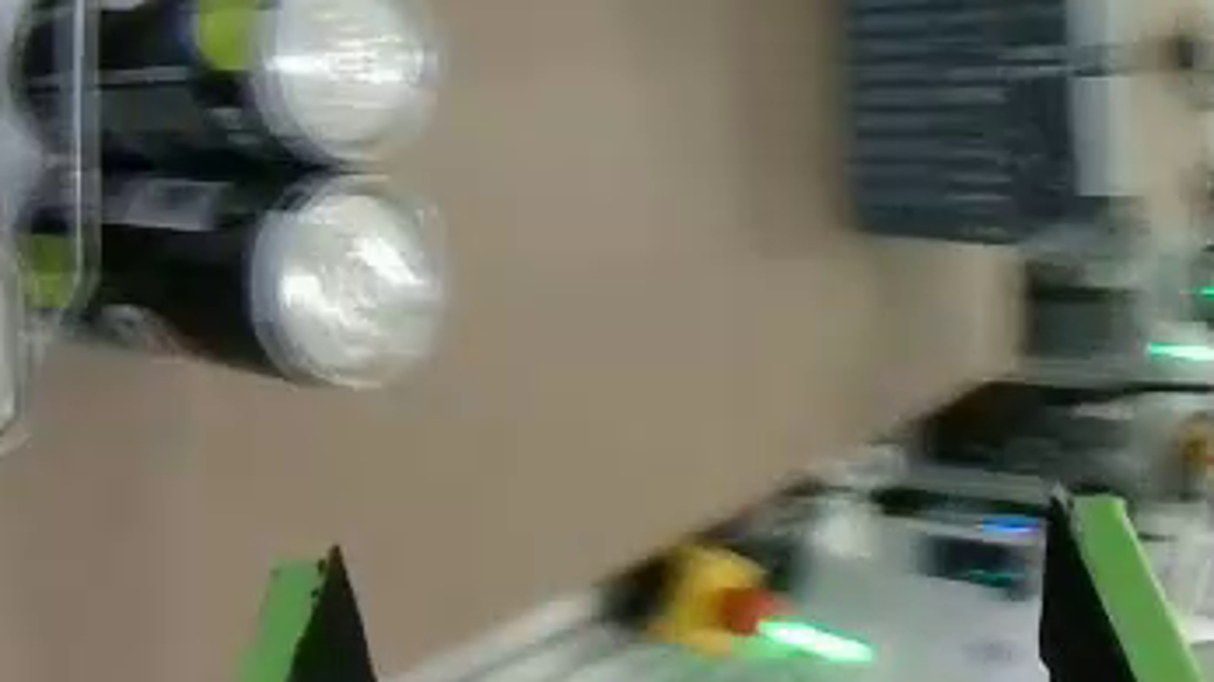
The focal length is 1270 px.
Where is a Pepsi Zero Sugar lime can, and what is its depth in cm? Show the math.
Location: (309, 278)
Edge pixels: (232, 183), (232, 365)
Size in the image = 365 - 183 = 182 px
Real size ~ 4.7 cm
Depth = focal length * real size / size in the image = 1270 * 4.7 / 182 = 32.8 cm
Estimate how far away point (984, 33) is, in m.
0.832
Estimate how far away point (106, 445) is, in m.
0.406
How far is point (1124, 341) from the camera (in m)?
2.489
